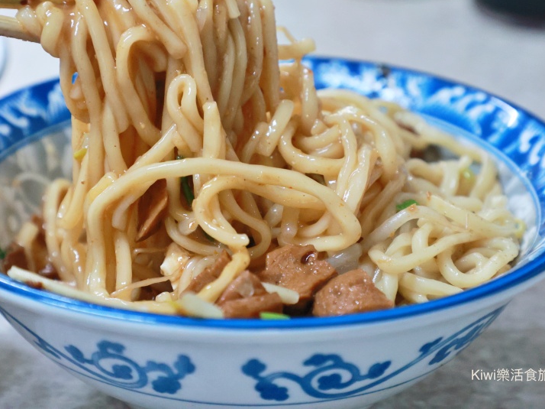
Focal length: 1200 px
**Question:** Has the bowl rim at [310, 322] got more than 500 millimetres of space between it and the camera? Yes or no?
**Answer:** No

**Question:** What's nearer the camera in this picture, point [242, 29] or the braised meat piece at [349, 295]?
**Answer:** The braised meat piece at [349, 295]

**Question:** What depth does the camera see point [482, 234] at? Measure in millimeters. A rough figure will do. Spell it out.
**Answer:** Three hundred fifty-six millimetres

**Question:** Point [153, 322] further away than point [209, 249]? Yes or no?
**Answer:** No

